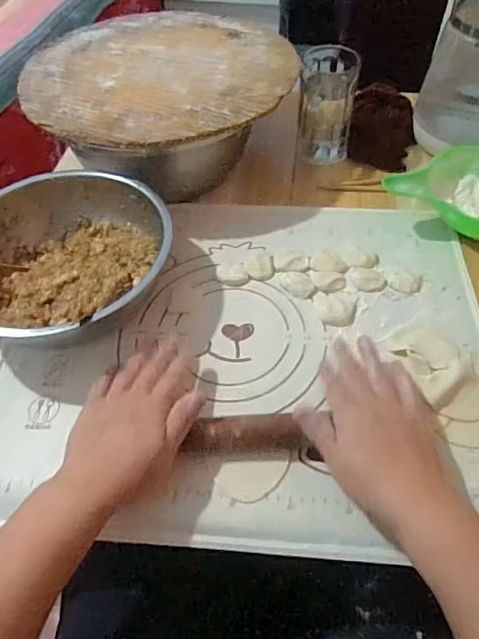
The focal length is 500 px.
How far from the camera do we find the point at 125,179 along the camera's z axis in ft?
1.821

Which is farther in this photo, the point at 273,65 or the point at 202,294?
the point at 273,65

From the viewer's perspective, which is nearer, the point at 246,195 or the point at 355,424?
the point at 355,424

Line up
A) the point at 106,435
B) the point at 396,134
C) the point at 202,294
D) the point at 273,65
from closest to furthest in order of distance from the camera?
the point at 106,435, the point at 202,294, the point at 273,65, the point at 396,134

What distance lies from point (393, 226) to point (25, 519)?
495 millimetres

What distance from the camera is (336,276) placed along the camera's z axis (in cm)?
56.3

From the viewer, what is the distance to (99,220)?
0.607m

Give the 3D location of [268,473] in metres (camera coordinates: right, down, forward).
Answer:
(0.025, 0.129, 0.444)

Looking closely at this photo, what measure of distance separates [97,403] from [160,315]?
138mm

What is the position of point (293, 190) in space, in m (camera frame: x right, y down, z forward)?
(0.074, -0.176, 0.658)

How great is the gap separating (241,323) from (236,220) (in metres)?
0.164

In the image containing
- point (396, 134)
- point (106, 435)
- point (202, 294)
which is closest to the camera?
point (106, 435)

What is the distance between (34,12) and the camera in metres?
1.123

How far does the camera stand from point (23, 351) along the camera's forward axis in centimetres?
52.4

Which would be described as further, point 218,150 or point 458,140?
point 458,140

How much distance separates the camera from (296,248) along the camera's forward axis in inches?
23.34

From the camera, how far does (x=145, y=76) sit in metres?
0.608

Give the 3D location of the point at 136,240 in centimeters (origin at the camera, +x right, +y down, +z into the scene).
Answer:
(-12.0, -9.3, 57.1)

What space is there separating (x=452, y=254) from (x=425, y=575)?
0.363 m

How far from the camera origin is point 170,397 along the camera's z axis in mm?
442

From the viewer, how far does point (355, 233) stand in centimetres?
60.9

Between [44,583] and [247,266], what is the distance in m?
0.353

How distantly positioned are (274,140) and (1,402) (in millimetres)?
469
